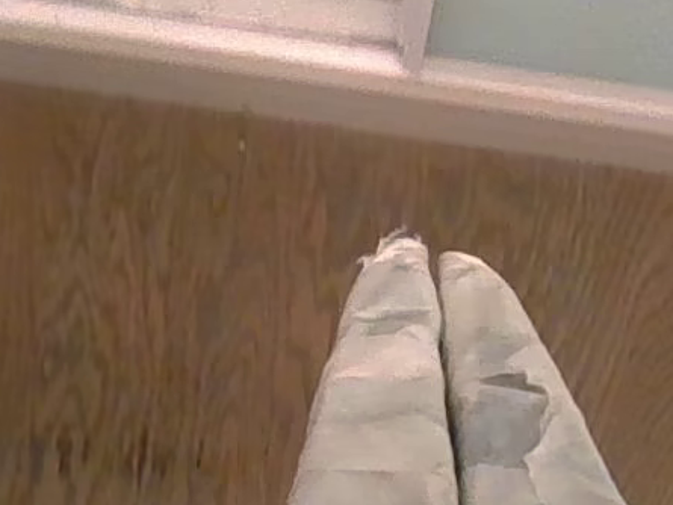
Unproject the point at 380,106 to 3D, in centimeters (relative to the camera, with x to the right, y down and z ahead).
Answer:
(3.2, -10.3, 71.4)

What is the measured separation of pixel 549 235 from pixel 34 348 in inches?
14.79

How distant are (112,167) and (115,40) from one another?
91mm

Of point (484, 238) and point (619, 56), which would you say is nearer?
point (619, 56)

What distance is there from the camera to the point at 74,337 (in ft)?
2.23

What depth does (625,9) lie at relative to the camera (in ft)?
1.93

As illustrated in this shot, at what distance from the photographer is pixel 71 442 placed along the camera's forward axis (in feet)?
2.14

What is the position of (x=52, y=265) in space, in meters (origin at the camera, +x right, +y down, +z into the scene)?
(-0.202, 0.010, 0.696)

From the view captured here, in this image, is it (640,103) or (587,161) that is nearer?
(640,103)

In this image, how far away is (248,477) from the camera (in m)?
0.65

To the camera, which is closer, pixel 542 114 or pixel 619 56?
pixel 619 56

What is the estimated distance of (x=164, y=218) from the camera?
2.332 feet

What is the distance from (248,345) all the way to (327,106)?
18.4 centimetres

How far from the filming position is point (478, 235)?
0.71 meters

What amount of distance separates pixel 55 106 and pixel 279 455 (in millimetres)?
311

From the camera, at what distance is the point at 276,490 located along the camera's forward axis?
638mm

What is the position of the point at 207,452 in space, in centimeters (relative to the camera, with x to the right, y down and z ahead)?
(-8.7, 13.6, 65.3)

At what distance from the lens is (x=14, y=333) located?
0.68 meters

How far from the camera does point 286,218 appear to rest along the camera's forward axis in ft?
2.34

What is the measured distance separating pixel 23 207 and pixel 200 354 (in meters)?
0.17

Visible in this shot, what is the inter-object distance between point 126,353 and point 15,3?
0.26 metres
